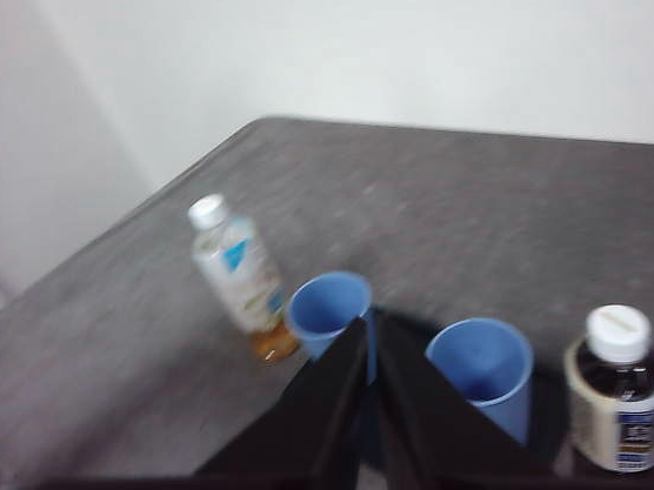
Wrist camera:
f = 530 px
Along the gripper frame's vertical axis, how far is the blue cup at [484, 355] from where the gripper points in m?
down: 0.221 metres
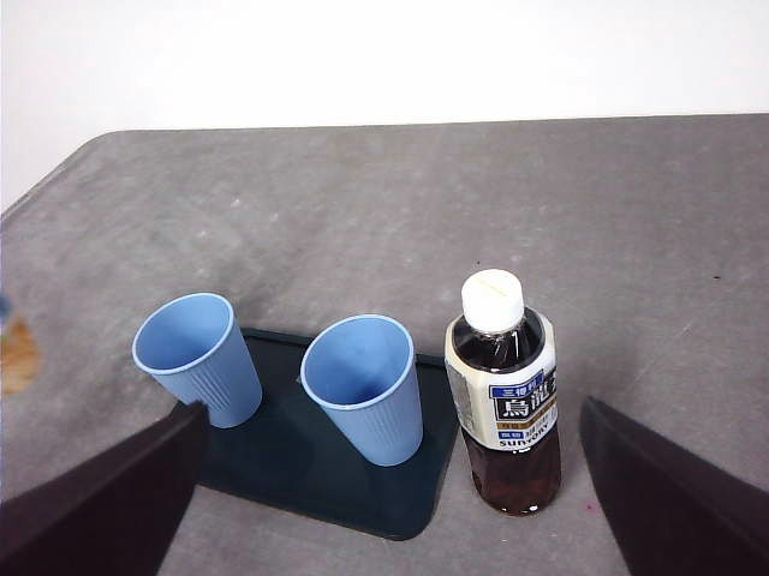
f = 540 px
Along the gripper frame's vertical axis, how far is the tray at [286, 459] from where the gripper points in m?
down: 0.230 metres
